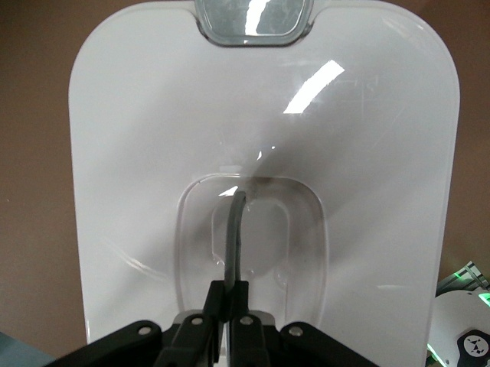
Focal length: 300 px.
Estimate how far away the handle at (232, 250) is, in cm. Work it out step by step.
True span ~ 6.0 cm
Edges: (230, 291), (237, 189)
Span in pixels = sqrt((237 - 230)**2 + (291 - 189)**2) = 102 px
Depth = focal length * true span / span in pixels = 300 * 6.0 / 102 = 17.6 cm
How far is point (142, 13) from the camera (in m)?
0.163
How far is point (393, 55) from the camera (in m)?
0.163
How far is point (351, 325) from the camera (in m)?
0.192
